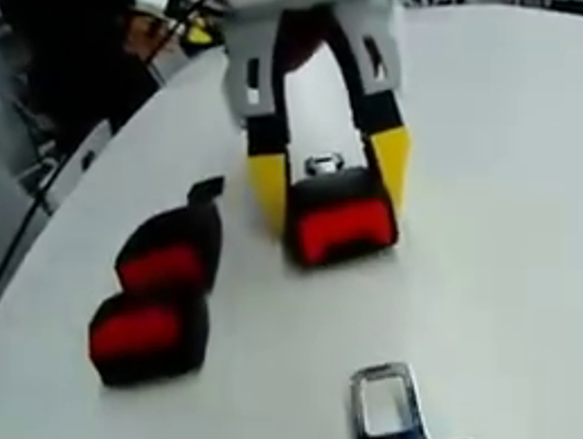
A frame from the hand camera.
**Question:** Measure the straight-line distance from pixel 563,255 to pixel 100,311. Answer in inches.
**Answer:** 8.5

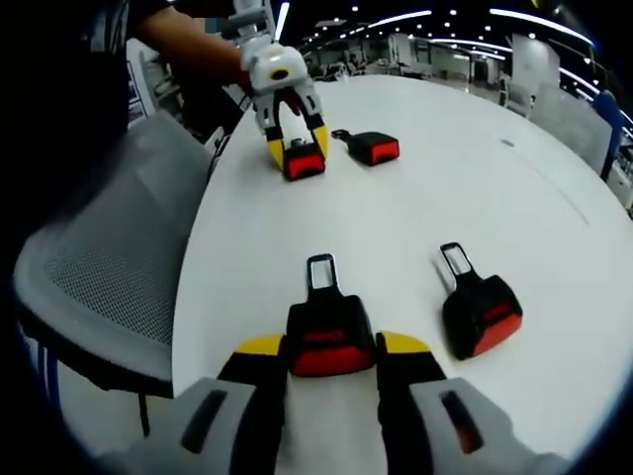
**Question:** Measure the straight-line distance from pixel 241,170 to pixel 466,131. Answer in inches.
**Answer:** 18.3

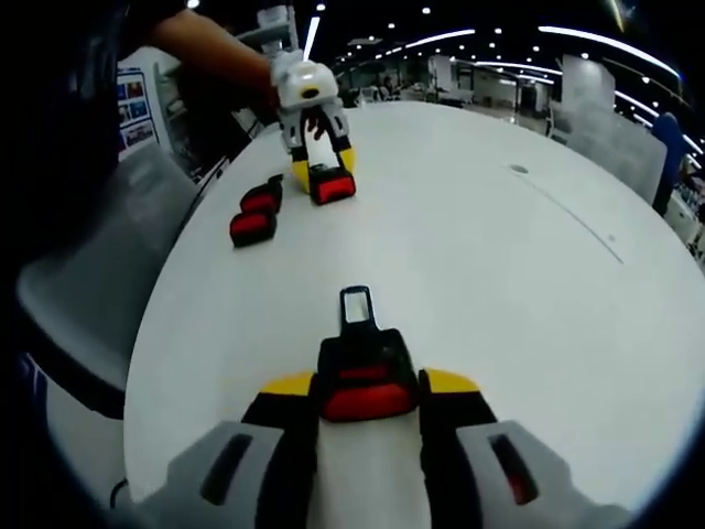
**Question:** Measure the straight-line distance from pixel 372,200 to pixel 353,98. Answer in inches.
**Answer:** 53.8

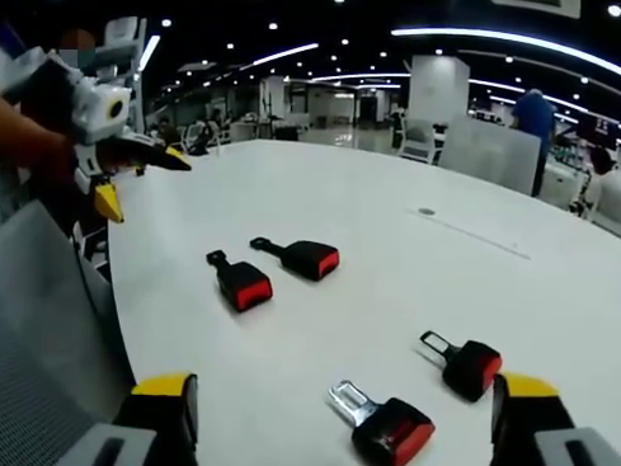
**Question:** Measure the straight-line distance from pixel 226,75 to pixel 451,235. Answer in inches.
**Answer:** 273.4

